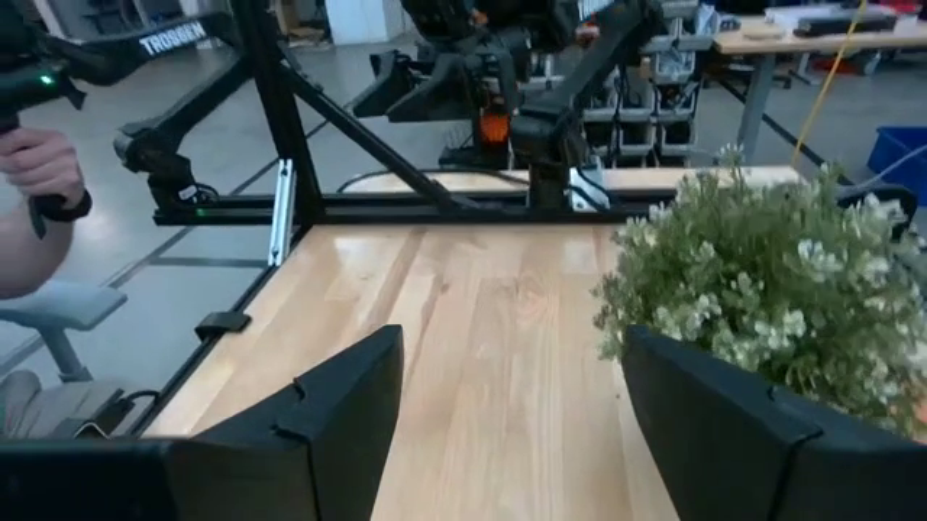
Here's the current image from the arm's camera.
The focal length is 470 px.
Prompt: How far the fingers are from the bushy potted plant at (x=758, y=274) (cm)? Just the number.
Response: 19.6

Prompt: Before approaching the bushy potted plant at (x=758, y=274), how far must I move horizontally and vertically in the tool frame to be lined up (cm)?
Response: right by 14.1 and down by 3.5

